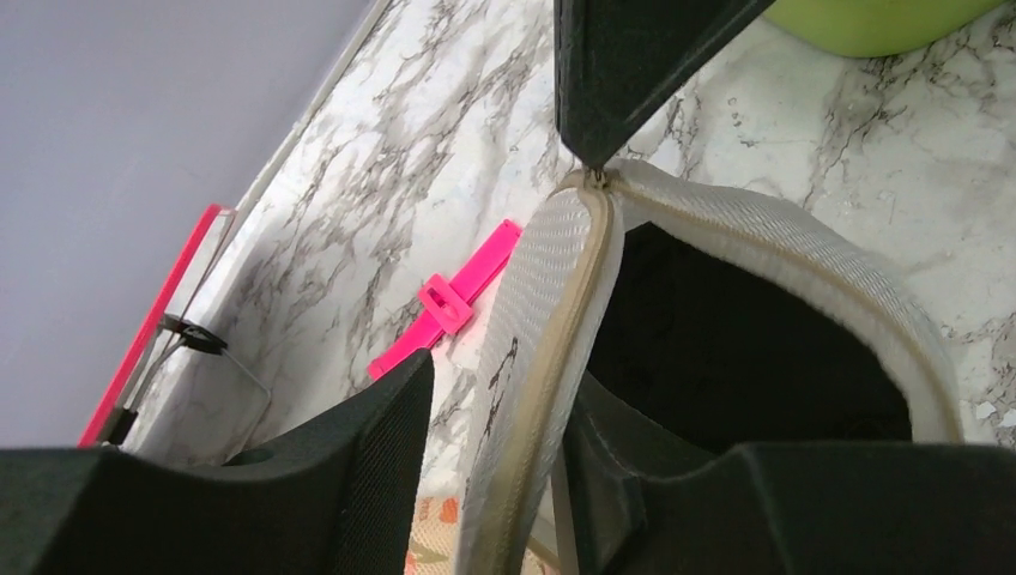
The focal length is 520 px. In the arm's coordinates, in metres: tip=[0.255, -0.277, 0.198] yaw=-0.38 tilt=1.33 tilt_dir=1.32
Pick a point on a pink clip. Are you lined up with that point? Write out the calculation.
Pink clip: pixel (446, 296)
Going straight down, the gripper lands at: (648, 442)
Gap right in the image: about -0.134 m
Gap up in the image: about 0.114 m
Image right, in the arm's axes = (cos(yaw), sin(yaw)) = (cos(-0.38), sin(-0.38)) = (0.929, -0.371)
Image up, in the arm's axes = (-sin(yaw), cos(yaw)) = (0.371, 0.929)
Move = gap right * image right + gap up * image up = -0.134 * (0.929, -0.371) + 0.114 * (0.371, 0.929) = (-0.082, 0.156) m
New position = tip + move = (0.255, -0.277) + (-0.082, 0.156) = (0.173, -0.121) m
Length of the move = sqrt((-0.082)^2 + 0.156^2) = 0.176 m
Lined up (within 0.02 m)? 0.176 >= 0.02, so no
